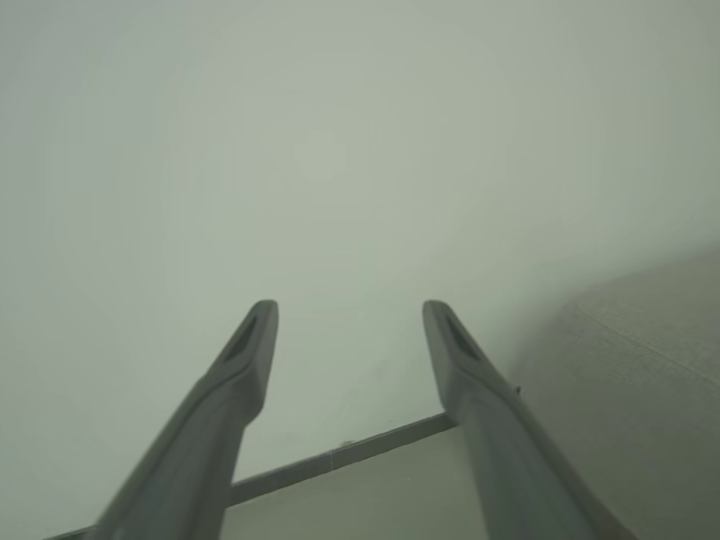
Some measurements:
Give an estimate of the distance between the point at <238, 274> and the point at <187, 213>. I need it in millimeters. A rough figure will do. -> 94 mm
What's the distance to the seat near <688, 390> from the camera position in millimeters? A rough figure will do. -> 358 mm
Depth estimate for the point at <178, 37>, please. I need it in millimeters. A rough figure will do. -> 333 mm
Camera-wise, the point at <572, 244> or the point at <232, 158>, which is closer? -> the point at <232, 158>
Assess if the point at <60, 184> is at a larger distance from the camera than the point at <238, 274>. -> no
